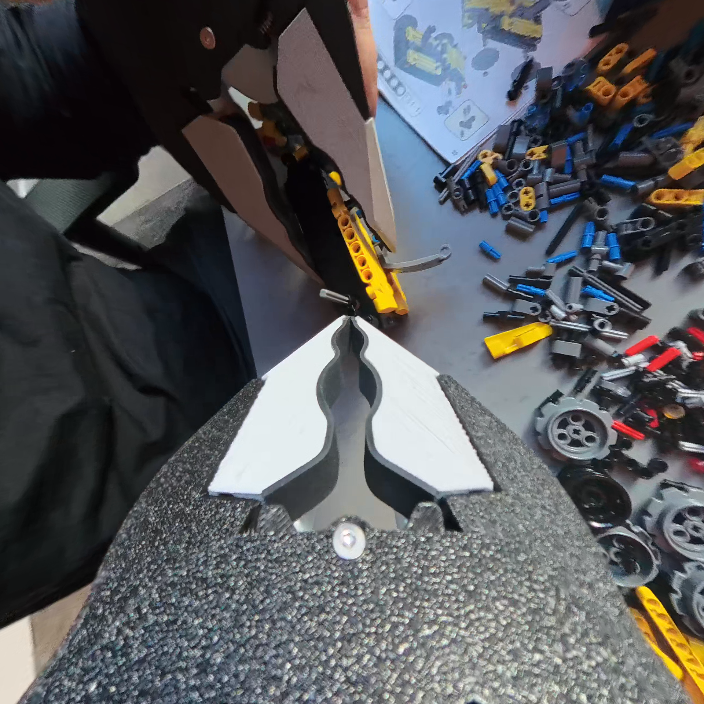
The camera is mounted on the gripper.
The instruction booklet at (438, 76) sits 20.7 centimeters from the camera.
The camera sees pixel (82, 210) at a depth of 37.0 centimeters.
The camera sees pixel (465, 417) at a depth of 8.2 centimeters.
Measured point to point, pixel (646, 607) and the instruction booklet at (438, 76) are 35.2 centimeters apart.
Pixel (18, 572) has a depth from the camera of 20.5 centimeters.
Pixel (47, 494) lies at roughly 21.1 centimeters from the camera.
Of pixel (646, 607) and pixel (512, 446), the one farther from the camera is pixel (646, 607).
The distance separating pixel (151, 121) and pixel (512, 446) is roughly 19.6 centimeters.
